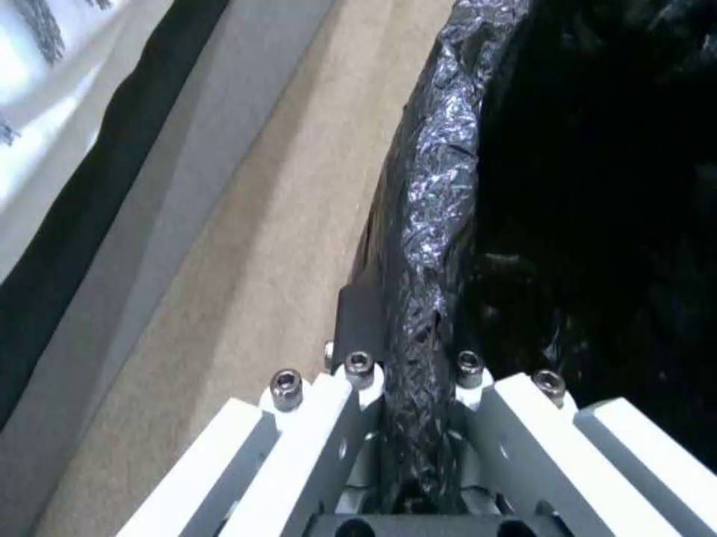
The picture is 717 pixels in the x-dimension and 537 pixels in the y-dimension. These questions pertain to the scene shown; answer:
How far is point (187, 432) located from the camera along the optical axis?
1.549 feet

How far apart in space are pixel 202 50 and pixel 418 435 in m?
0.490

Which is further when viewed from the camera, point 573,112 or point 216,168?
point 216,168

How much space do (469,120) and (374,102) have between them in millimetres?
582

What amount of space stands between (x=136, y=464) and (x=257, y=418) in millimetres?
488

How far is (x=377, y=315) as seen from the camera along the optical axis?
0.361 ft

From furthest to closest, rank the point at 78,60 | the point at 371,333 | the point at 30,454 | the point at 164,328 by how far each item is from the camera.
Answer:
the point at 164,328, the point at 30,454, the point at 78,60, the point at 371,333

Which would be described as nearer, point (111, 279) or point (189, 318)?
point (111, 279)

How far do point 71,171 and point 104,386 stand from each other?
0.290m

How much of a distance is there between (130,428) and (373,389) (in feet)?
1.681

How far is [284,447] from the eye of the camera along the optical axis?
2.95 inches

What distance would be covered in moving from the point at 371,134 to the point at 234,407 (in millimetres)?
580

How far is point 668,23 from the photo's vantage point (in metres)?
0.151

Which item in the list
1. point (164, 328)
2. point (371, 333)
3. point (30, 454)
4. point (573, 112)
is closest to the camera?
point (371, 333)

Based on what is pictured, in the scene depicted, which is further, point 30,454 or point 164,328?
point 164,328

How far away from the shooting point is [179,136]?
19.58 inches

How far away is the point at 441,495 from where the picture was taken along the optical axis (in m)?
0.085

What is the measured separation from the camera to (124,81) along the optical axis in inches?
13.61

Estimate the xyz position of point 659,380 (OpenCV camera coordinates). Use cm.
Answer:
(16.8, 4.6, 20.5)

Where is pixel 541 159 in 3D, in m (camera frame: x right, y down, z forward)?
(0.097, -0.046, 0.196)

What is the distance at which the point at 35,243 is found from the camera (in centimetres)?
29.2

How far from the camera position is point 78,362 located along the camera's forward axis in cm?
44.5

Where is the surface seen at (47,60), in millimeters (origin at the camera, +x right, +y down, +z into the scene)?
(-204, -103, 235)
